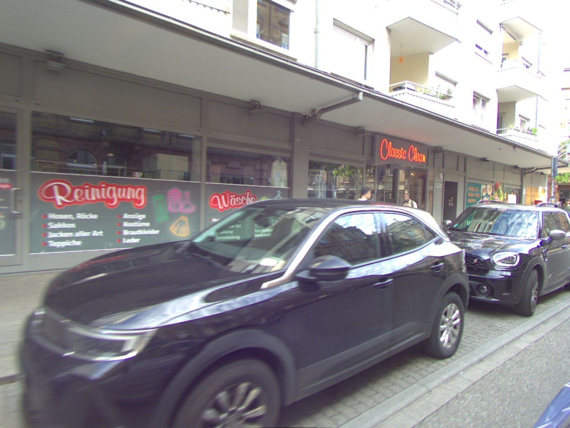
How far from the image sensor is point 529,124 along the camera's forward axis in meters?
18.1

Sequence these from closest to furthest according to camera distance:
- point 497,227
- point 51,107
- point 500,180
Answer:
point 51,107 → point 497,227 → point 500,180

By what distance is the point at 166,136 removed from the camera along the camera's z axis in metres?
11.9

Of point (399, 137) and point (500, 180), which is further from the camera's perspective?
point (500, 180)

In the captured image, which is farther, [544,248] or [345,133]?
[345,133]

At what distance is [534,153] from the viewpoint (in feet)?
49.5

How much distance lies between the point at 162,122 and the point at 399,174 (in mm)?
10134

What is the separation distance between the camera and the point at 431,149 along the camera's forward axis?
1284 centimetres

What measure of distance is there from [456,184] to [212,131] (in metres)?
11.0

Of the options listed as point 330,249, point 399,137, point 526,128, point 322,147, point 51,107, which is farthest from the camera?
point 526,128

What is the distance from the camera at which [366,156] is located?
34.6ft

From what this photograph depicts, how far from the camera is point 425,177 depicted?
13160mm

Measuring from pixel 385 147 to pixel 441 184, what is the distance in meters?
3.93

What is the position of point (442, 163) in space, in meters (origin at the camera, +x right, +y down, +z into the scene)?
(6.01, -1.84, 13.37)

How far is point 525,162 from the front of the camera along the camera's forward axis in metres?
17.3

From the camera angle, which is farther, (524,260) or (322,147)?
(322,147)

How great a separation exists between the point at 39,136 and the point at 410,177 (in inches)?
480

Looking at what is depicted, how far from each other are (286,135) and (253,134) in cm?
95

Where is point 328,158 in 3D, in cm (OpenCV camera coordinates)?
(117, -145, 952)

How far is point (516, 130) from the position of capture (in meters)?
14.7

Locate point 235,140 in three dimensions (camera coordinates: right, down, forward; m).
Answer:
(-1.09, -1.56, 7.81)

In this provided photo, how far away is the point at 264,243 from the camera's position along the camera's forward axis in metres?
3.94

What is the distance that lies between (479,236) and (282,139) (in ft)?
16.0
